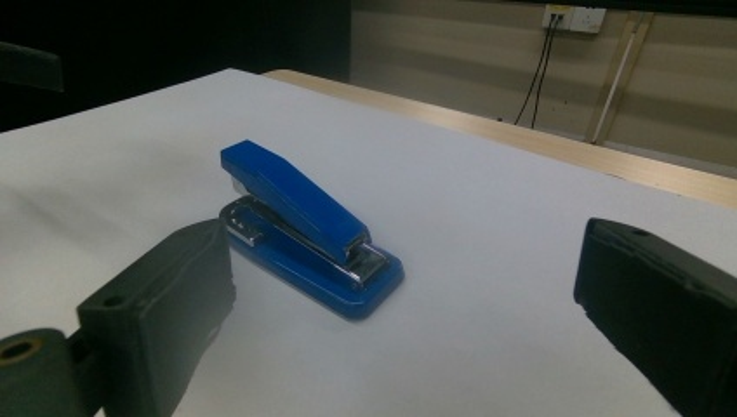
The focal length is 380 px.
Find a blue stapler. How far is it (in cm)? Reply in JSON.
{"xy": [296, 231], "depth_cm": 23.2}
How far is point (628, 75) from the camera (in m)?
1.180
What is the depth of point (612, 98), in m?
1.230
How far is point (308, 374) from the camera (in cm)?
18.0
